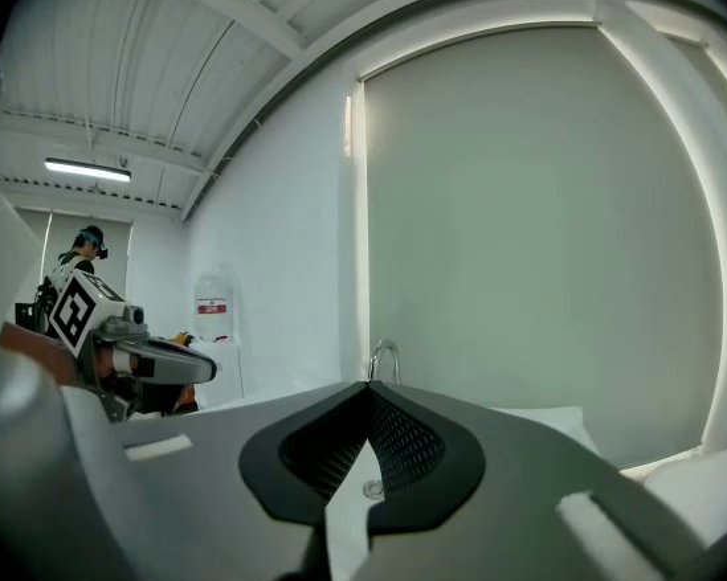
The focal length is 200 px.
Operator: Please report the distance between the lens and the surface at (460,241).
Robot: It's about 63.3 centimetres away.
Operator: Given the surface at (250,363) and the surface at (326,143), return the one closer to the camera.
Robot: The surface at (326,143) is closer.
Operator: whats closer to the camera the surface at (224,155) or the surface at (335,224)
Robot: The surface at (335,224) is nearer the lens.
Operator: How far is it from the surface at (326,143) over to the surface at (517,257)?
Robot: Close to 95.6 centimetres.
Operator: Distance, the surface at (460,241) to the surface at (250,363)?
Robot: They're about 133.2 centimetres apart.
